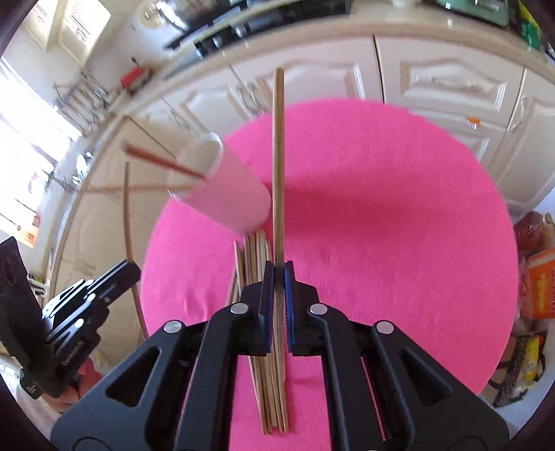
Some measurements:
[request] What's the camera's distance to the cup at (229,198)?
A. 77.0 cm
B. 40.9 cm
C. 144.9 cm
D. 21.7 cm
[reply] D.
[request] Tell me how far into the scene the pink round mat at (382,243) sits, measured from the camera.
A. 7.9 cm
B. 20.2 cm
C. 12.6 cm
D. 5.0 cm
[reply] B.
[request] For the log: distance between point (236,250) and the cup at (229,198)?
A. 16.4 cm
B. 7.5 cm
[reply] B.
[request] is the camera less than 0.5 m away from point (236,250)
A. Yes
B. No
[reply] A.
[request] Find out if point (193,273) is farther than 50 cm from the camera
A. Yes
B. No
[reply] B.
